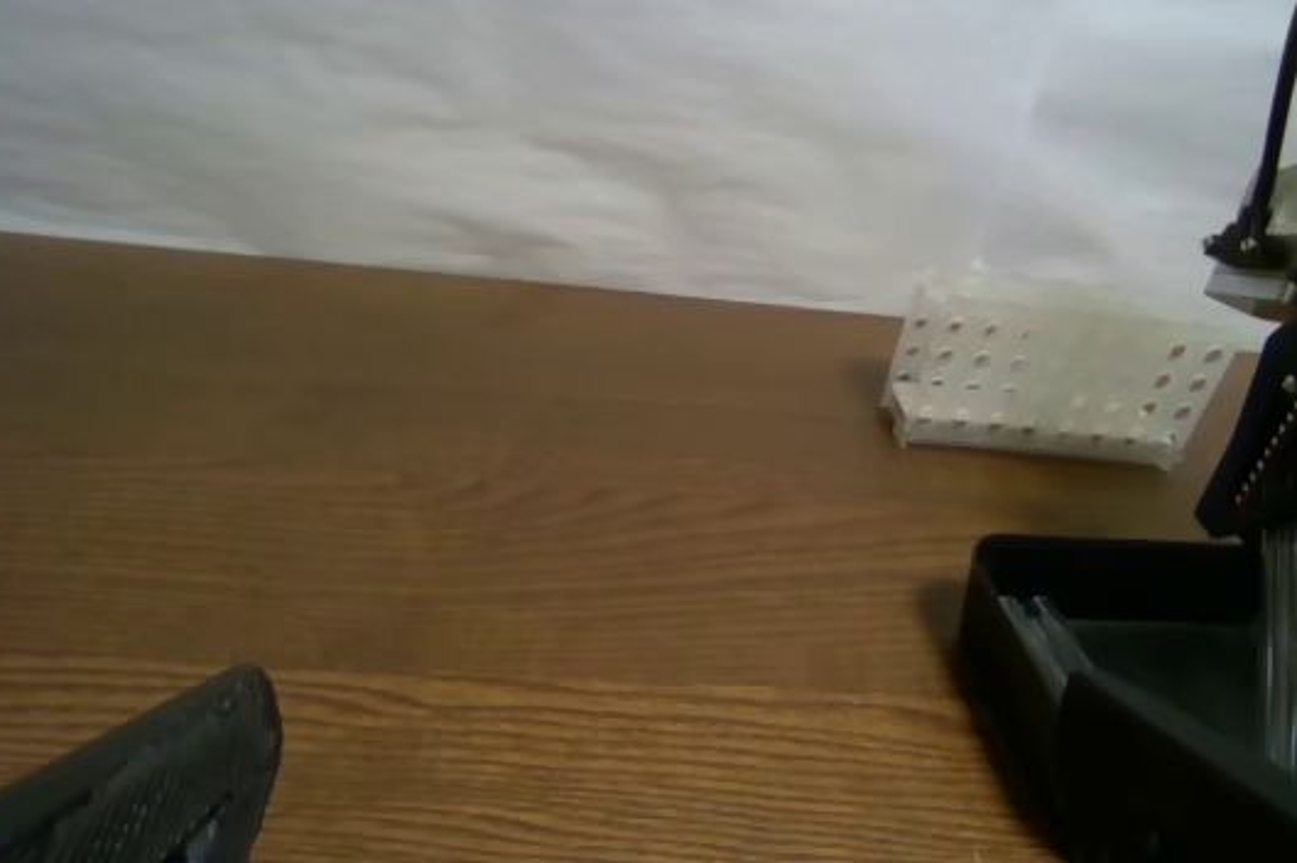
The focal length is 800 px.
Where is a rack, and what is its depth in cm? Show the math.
Pixel: (1060, 371)
Edge pixels: (895, 352), (1217, 383)
Span in the image = √((1217 - 895)² + (383 - 352)²) = 323 px
Real span ≈ 19.0 cm
Distance from the camera = focal length · real span / span in the image = 800 · 19.0 / 323 = 47.1 cm
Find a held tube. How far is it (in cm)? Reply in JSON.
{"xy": [1283, 643], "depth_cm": 29.1}
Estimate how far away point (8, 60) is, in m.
0.526
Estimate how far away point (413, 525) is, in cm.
36.4
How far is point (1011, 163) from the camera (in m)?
0.585
